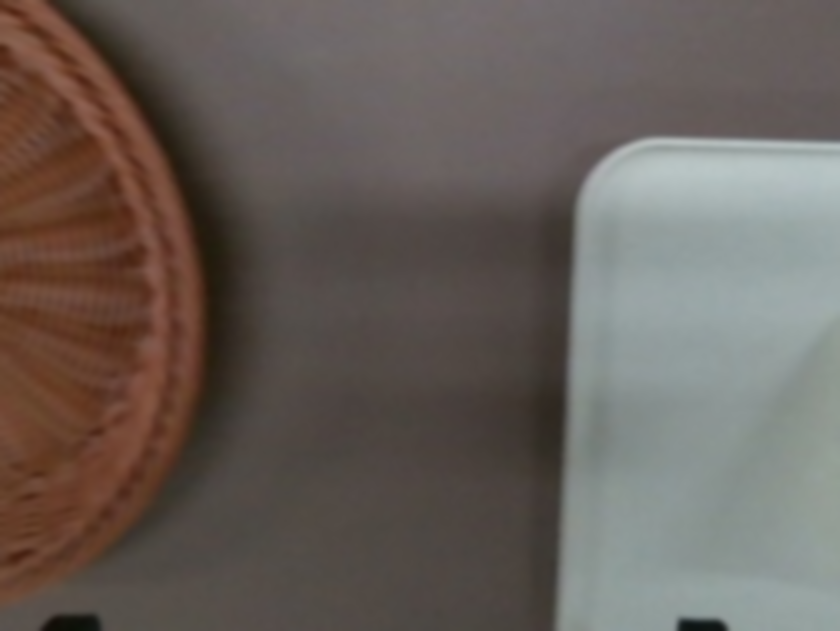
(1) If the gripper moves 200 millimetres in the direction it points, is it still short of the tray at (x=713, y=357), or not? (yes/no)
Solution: Yes
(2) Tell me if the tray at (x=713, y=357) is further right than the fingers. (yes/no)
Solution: Yes
